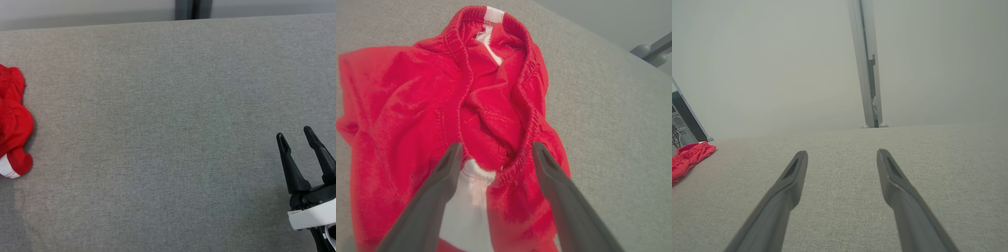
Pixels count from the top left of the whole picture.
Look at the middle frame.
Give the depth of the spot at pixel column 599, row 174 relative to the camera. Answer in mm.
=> Around 178 mm.
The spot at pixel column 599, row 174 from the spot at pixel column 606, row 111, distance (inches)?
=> About 3 in apart.
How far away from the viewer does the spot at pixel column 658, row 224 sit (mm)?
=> The camera is 179 mm from the spot at pixel column 658, row 224.
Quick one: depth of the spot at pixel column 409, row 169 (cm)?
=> It's 12 cm away.
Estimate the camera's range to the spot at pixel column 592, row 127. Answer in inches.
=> Approximately 8 in.
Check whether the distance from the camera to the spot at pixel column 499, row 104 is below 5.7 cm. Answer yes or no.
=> No.
